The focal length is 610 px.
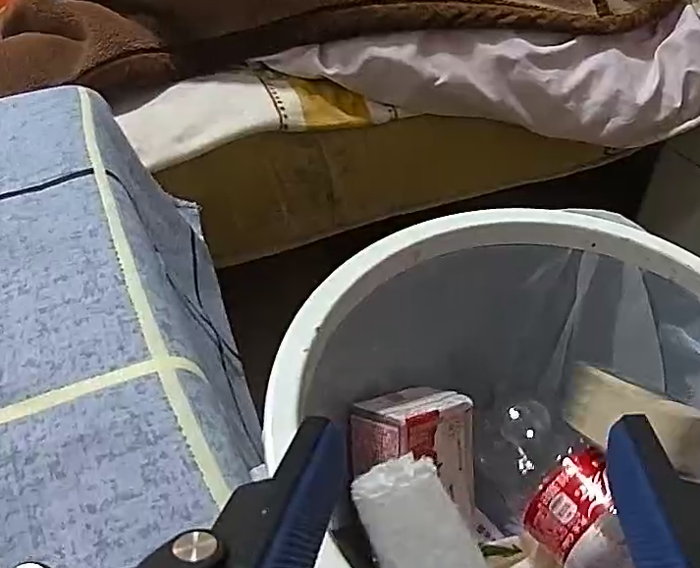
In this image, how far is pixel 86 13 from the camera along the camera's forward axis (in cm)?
59.3

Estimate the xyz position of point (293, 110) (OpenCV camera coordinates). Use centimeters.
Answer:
(-6.4, -18.0, 61.8)

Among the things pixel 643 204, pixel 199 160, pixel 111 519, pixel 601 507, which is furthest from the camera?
pixel 643 204

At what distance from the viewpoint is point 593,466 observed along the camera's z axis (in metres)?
0.24

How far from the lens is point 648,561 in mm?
80

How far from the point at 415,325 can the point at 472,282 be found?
0.119 feet

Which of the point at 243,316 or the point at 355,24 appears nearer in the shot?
the point at 355,24

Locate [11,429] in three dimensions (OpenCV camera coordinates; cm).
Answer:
(-13.3, 5.4, 20.2)

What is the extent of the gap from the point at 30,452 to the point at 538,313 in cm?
25.0

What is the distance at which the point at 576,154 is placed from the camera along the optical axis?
78.8 centimetres

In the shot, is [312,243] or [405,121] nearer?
[405,121]

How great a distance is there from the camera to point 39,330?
23.8 centimetres

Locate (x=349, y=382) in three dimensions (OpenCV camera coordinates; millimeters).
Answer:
(-1, 43, 264)

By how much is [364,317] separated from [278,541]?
184mm

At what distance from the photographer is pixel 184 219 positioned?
1.698 feet

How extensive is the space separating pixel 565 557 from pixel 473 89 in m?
0.53

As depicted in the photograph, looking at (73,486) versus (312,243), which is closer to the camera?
(73,486)

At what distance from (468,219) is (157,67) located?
477 millimetres

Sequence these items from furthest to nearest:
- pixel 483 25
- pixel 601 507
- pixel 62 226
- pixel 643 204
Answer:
pixel 643 204 → pixel 483 25 → pixel 62 226 → pixel 601 507

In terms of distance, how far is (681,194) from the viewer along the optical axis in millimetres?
836

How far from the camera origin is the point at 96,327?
0.791 ft

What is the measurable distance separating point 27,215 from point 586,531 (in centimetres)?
31.2

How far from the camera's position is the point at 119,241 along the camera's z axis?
282 mm
